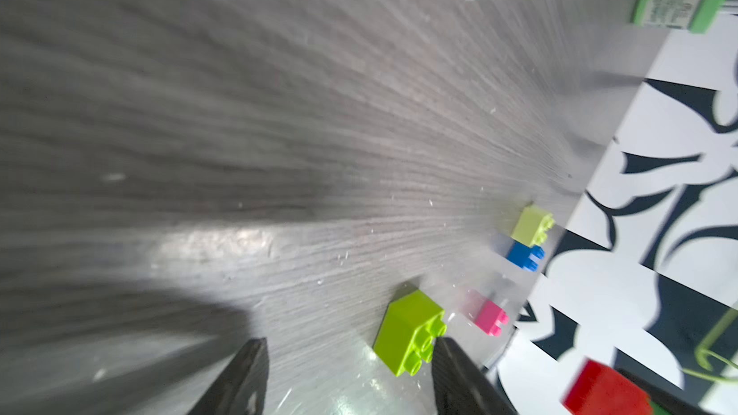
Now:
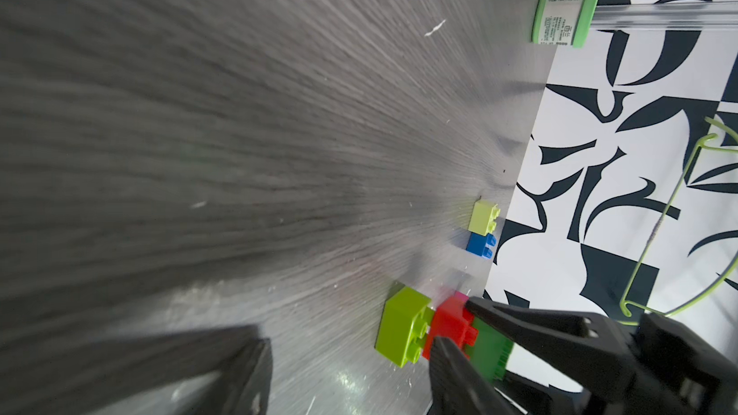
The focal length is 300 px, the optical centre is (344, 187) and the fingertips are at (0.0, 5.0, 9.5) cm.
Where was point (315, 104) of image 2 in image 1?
[290, 71]
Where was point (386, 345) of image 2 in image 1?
[384, 350]
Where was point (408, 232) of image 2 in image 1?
[426, 232]
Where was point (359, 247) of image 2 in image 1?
[354, 243]
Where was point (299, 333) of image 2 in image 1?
[268, 326]
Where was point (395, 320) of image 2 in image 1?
[396, 326]
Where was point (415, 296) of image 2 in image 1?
[426, 303]
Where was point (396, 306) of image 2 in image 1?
[400, 312]
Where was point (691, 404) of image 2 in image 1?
out of view
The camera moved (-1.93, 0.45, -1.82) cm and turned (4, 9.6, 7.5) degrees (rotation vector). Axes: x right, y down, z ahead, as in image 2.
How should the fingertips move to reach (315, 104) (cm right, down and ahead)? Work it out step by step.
Match in image 1: (290, 71)
Lens distortion: small
Corrected for the turn = (290, 71) rotated by (-4, -9.6, -7.5) degrees = (224, 101)
Parallax in x = 224 - 315 = -91 px
Pixels from centre = 224 - 344 = -120 px
Depth = (focal length * move right - pixels from centre * move ahead) / parallax = (300 * (-1.93) - (-120) * (-1.82)) / (-91) = (-579 - 218.4) / (-91) = -797.4 / (-91) = 8.8 cm
Right of the camera = (x - centre x) * depth / focal length = (315 - 344) * 8.8 / 300 = -0.9 cm
Down from the camera = (y - centre y) * depth / focal length = (104 - 187) * 8.8 / 300 = -2.4 cm
Offset = (right, down, depth) - fingertips = (-0.9, -2.4, 8.8) - (0.0, 5.0, 9.5) = (-0.9, -7.4, -0.7) cm
Would closing now pinch that exact spot? no
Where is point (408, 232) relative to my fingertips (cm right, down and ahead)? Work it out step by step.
Match in image 1: (426, 232)
Lens distortion: small
Corrected for the turn = (426, 232) rotated by (-4, -9.6, -7.5) degrees = (381, 244)
Parallax in x = 381 - 408 = -27 px
Pixels from centre = 381 - 344 = 37 px
Depth = (focal length * move right - pixels from centre * move ahead) / parallax = (300 * (-1.93) - 37 * (-1.82)) / (-27) = (-579 - (-67.34)) / (-27) = -511.66 / (-27) = 19.0 cm
Right of the camera ≈ 4.1 cm
Down from the camera ≈ 2.7 cm
Offset = (right, down, depth) - fingertips = (4.1, 2.7, 19.0) - (0.0, 5.0, 9.5) = (4.1, -2.3, 9.5) cm
Would closing now pinch that exact spot? no
